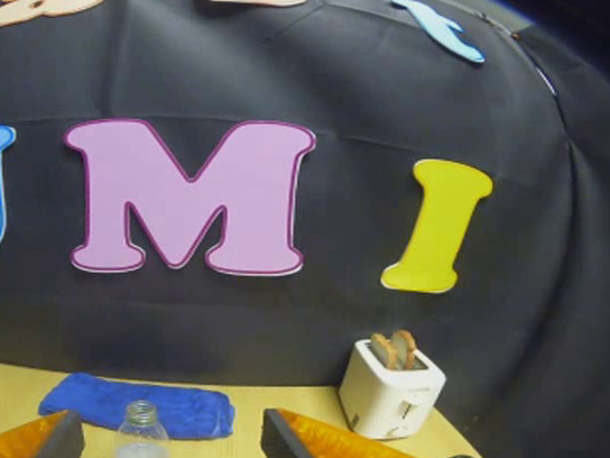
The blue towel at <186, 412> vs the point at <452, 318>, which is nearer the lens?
The blue towel at <186, 412>

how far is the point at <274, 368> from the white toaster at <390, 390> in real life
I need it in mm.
263 mm

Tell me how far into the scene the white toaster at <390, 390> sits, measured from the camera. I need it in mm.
507 mm

